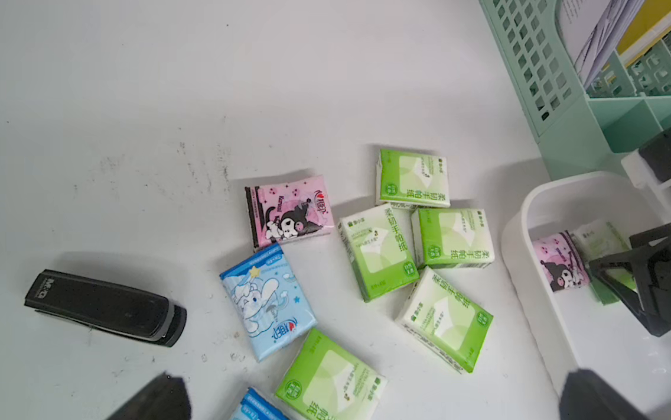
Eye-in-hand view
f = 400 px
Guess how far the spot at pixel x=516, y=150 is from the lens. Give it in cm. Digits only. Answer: 46
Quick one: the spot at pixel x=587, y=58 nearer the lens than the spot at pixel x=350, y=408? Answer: No.
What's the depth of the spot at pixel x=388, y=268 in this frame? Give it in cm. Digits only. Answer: 36
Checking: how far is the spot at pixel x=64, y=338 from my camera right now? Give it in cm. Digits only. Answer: 34
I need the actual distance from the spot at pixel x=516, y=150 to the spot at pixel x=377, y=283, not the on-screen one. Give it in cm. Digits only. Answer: 25
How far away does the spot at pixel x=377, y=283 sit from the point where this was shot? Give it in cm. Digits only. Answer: 36
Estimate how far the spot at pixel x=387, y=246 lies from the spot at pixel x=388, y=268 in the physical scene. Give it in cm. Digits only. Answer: 2
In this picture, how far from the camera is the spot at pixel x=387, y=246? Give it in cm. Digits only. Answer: 37
